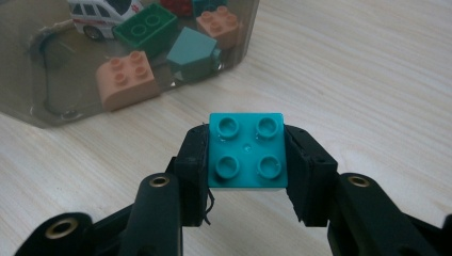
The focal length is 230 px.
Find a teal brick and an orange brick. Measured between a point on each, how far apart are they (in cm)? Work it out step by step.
Teal brick: at (246, 149), depth ≈ 9.5 cm
Orange brick: at (127, 86), depth ≈ 17.8 cm
Gap across the image ≈ 9.4 cm
Depth gap = 17.8 - 9.5 = 8.3 cm
Straight-line distance = sqrt(gap across the image^2 + depth gap^2) = sqrt(9.4^2 + 8.3^2) = 12.5 cm
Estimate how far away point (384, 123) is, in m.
0.191
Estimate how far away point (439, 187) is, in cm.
16.8
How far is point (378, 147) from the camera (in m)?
0.182
